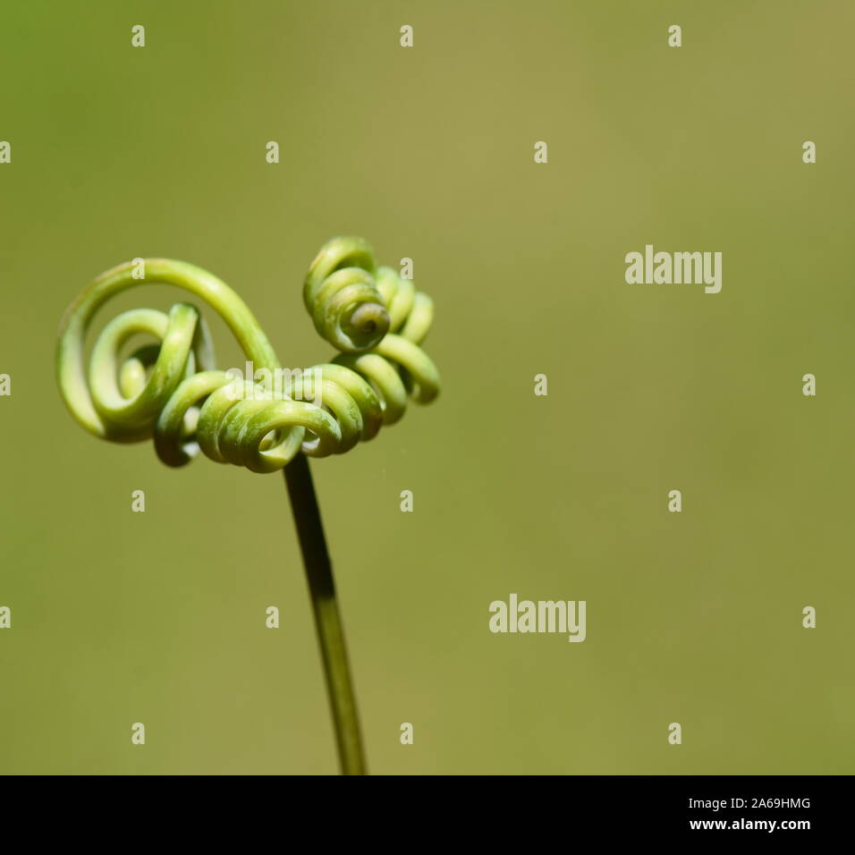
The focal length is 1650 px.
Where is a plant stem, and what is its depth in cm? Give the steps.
Location: (325, 614)
Endpoints: (297, 456), (355, 773)
Apparent span = sqrt((355 - 297)^2 + (773 - 456)^2) = 322 px
True span: about 2.0 cm
Distance = focal length * true span / apparent span = 1650 * 2.0 / 322 = 10.2 cm
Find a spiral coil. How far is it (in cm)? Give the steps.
Location: (231, 398)
Endpoints: (60, 377), (423, 352)
Apparent span = sqrt((423 - 60)^2 + (377 - 352)^2) = 364 px
True span: about 2.5 cm
Distance = focal length * true span / apparent span = 1650 * 2.5 / 364 = 11.3 cm
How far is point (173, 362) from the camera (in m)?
0.112
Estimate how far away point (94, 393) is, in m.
0.118
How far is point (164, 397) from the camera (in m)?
0.113
